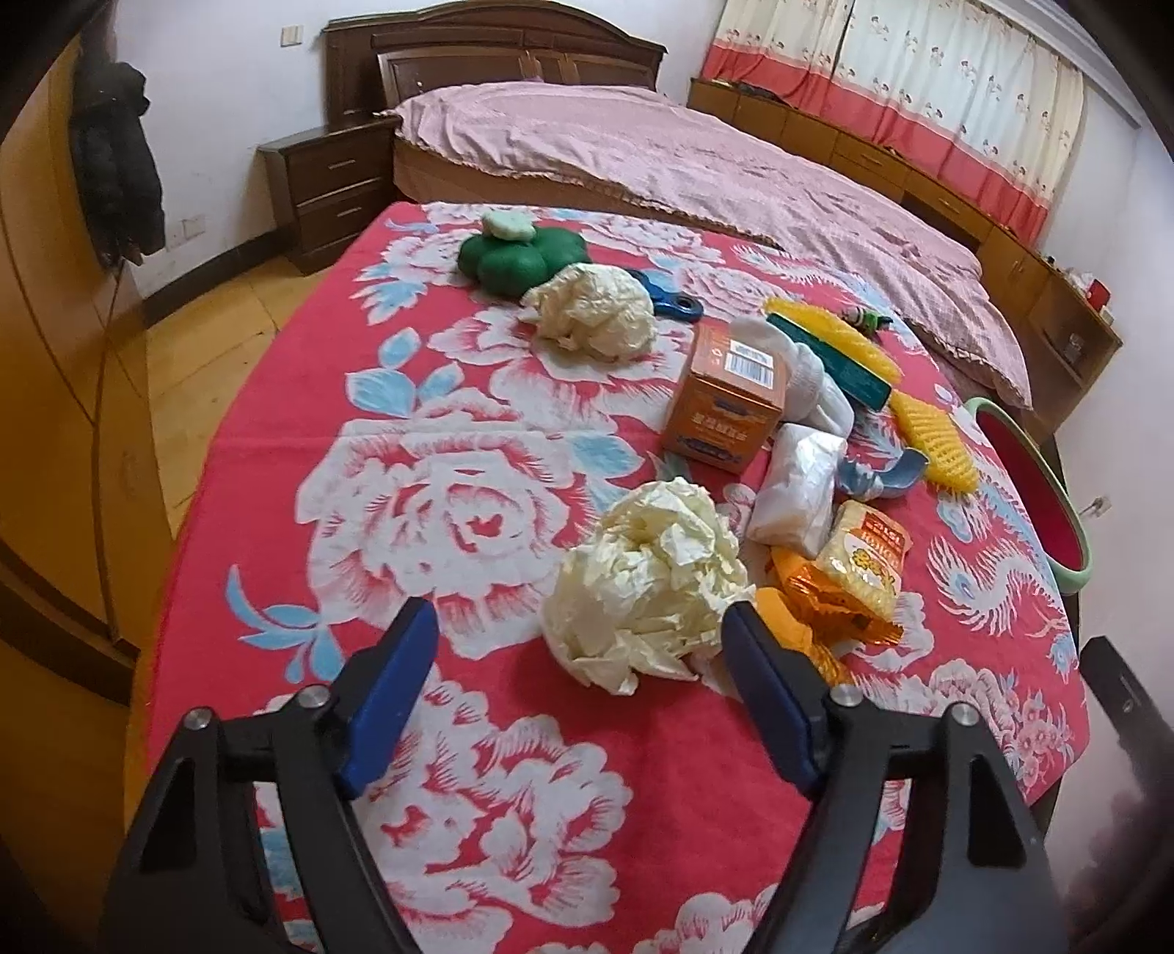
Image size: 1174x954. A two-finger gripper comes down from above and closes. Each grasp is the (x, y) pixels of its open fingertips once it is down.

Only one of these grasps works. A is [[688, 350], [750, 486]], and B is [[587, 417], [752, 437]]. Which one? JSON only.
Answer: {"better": "A", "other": "finger_hits_object"}

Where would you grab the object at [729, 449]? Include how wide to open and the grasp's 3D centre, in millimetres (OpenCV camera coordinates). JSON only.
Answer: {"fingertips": [[652, 385], [781, 432]], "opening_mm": 67, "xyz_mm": [65, -36, 204]}

